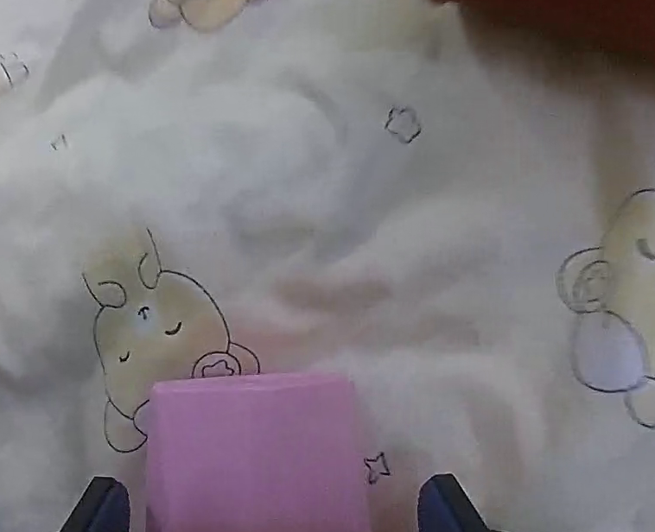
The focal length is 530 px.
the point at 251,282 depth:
15cm
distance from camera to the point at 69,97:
20cm
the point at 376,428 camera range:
14cm
